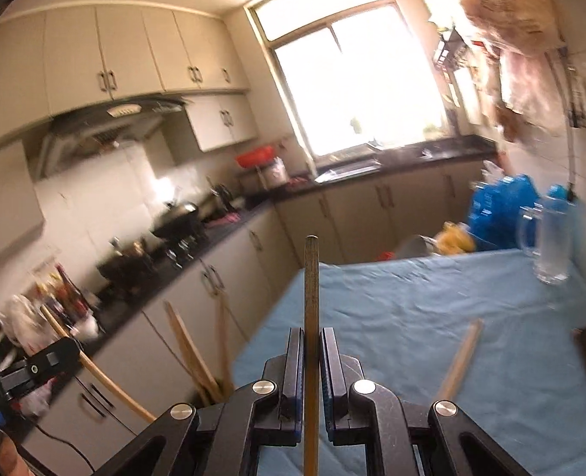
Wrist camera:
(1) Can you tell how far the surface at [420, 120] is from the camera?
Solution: 166.0 centimeters
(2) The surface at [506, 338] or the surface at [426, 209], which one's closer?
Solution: the surface at [506, 338]
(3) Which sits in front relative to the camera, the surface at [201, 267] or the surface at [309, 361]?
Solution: the surface at [309, 361]
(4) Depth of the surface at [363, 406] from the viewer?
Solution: 6.7 centimeters
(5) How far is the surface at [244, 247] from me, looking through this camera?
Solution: 145.8 centimeters
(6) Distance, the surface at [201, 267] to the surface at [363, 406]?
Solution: 119.7 centimeters
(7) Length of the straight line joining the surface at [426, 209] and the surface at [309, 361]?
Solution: 147.4 centimeters
